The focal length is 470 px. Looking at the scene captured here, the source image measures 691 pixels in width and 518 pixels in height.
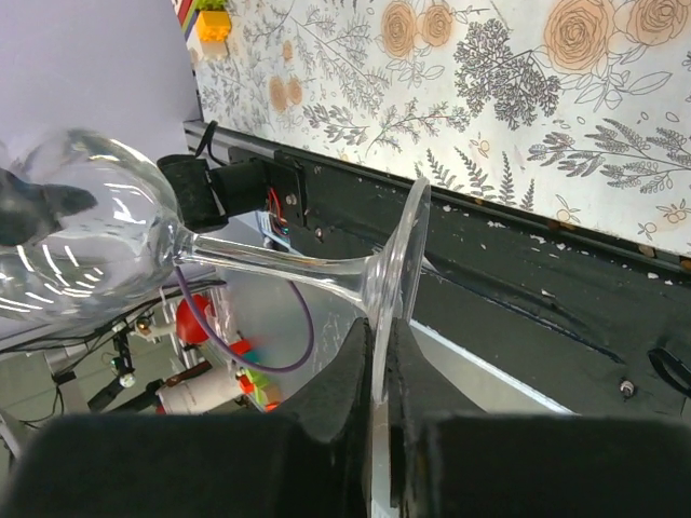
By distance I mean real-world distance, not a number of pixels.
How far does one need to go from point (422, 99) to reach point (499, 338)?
192 mm

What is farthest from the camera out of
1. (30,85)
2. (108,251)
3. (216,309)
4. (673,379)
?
(216,309)

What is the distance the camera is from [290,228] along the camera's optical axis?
1.954 ft

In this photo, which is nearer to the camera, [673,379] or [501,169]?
[673,379]

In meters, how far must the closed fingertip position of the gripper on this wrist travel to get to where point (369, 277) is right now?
0.02

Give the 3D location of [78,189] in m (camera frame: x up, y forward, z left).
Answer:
(0.020, 0.139, 0.076)

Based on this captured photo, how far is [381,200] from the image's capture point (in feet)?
1.41

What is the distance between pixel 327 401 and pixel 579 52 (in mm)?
251

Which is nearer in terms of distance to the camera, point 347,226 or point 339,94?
point 339,94

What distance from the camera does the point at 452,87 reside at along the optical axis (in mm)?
323

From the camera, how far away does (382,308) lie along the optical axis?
0.433 feet

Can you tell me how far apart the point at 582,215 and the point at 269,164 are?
0.40 m

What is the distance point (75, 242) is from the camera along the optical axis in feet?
0.46

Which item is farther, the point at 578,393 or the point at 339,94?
the point at 339,94

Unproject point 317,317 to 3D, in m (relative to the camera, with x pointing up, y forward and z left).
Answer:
(-0.077, 0.614, 0.035)

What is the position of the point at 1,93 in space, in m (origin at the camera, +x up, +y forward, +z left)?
(0.232, 0.693, 0.479)

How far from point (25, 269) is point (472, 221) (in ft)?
0.92

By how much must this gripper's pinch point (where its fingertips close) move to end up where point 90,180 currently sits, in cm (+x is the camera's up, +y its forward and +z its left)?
(4.3, -0.8, 8.5)

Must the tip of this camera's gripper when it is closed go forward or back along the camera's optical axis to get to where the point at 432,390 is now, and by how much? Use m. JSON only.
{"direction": "back", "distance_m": 0.066}

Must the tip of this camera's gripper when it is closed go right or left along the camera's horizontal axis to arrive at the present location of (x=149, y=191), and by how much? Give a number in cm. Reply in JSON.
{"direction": "left", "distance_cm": 7.2}

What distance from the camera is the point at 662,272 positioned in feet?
0.79

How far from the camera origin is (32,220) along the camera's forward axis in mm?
136

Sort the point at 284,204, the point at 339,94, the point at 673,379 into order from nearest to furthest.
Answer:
the point at 673,379 → the point at 339,94 → the point at 284,204

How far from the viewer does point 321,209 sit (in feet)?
1.72

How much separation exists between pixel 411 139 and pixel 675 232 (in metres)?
0.20

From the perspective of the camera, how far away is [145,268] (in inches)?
5.86

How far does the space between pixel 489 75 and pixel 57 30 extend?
26.81 inches
